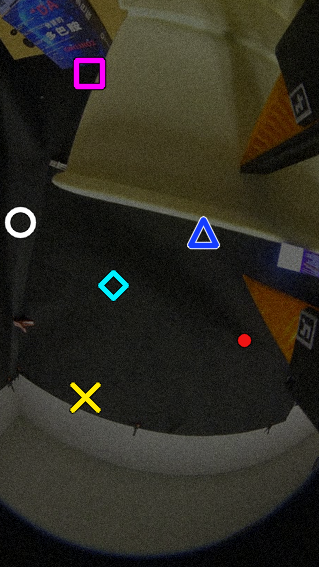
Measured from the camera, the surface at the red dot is 846 mm away.
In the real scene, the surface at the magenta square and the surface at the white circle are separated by 684 mm, point to point.
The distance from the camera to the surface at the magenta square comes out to 566 mm.
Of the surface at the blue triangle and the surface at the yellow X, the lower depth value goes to the surface at the blue triangle.
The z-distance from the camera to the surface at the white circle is 713 mm.
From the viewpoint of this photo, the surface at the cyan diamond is 823 mm away.
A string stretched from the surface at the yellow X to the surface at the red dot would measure 864 mm.
